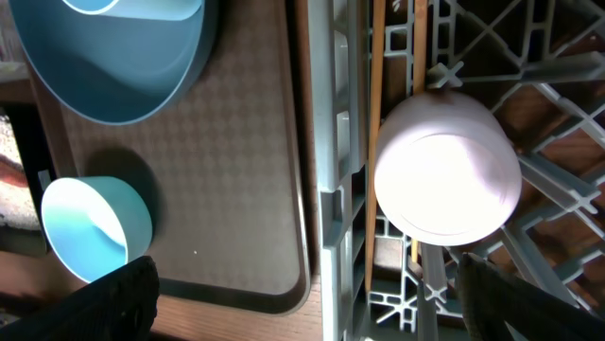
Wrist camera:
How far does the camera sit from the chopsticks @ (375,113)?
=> 20.5 centimetres
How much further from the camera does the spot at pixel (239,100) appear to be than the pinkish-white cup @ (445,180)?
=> 14.1 centimetres
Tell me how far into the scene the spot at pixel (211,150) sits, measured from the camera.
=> 28.7 centimetres
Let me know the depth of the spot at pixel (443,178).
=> 12.4 centimetres
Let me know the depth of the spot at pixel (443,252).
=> 23.2 centimetres
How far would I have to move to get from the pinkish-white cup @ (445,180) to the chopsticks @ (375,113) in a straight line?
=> 9.2 centimetres
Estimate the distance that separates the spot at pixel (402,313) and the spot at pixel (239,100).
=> 22.2 centimetres
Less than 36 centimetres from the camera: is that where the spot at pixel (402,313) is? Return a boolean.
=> true
